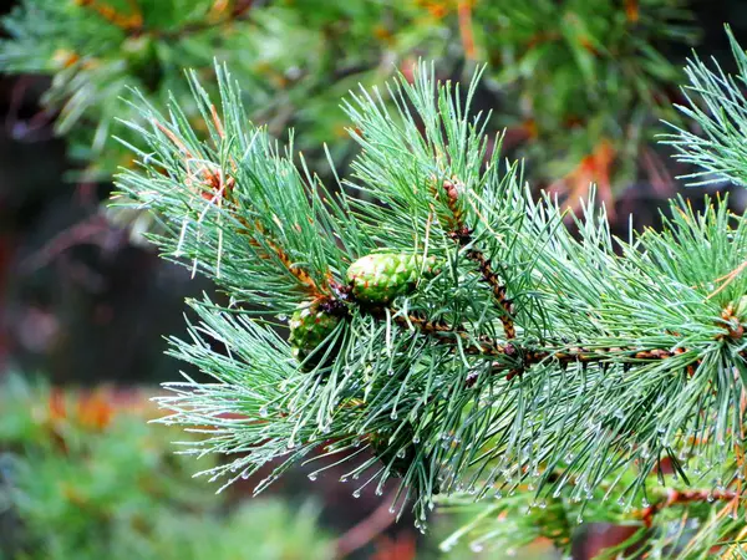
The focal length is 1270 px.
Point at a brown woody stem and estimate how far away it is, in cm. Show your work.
Position in the image: (477, 256)
Opposite edges: (442, 184), (516, 336)
Size in the image = √((516 - 442)² + (336 - 184)²) = 169 px
Actual size ≈ 7.0 cm
Depth = focal length · actual size / size in the image = 1270 · 7.0 / 169 = 52.6 cm
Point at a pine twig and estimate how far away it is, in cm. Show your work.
Position in the image: (224, 193)
Opposite edges: (157, 121), (311, 295)
Size in the image = √((311 - 157)² + (295 - 121)²) = 232 px
Actual size ≈ 9.6 cm
Depth = focal length · actual size / size in the image = 1270 · 9.6 / 232 = 52.6 cm
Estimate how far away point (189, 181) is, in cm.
51.5
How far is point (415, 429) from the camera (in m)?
0.559
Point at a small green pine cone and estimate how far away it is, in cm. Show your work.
Position in the image: (387, 275)
Opposite edges: (350, 284), (435, 264)
Size in the image = √((435 - 350)² + (284 - 264)²) = 87 px
Actual size ≈ 3.5 cm
Depth = focal length · actual size / size in the image = 1270 · 3.5 / 87 = 51.1 cm
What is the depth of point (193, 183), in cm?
51.6
